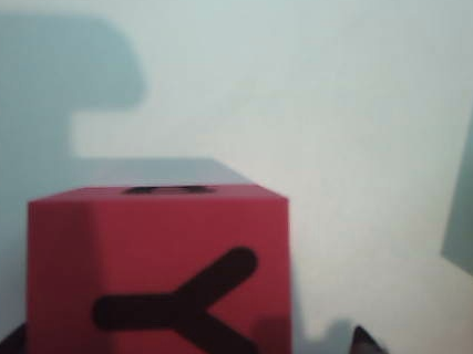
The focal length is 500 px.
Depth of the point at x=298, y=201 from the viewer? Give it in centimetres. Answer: 15 centimetres
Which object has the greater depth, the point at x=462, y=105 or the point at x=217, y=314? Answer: the point at x=462, y=105
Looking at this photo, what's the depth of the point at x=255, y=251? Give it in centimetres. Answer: 9 centimetres
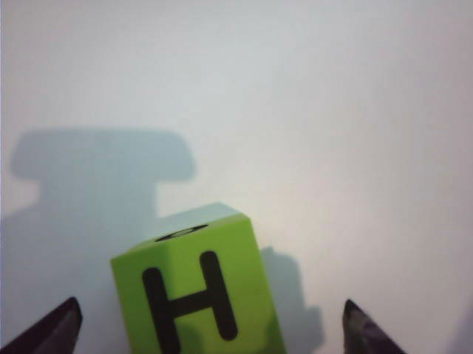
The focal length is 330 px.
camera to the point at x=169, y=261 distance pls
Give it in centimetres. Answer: 12 centimetres
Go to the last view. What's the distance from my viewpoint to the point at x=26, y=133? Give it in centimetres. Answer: 17 centimetres
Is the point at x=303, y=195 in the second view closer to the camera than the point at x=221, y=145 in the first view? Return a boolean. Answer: false
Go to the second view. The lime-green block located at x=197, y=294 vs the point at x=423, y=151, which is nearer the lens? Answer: the lime-green block located at x=197, y=294
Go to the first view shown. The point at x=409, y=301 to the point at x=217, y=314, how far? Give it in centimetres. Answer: 8 centimetres
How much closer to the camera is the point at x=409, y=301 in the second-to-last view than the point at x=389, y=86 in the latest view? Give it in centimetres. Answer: 3 centimetres
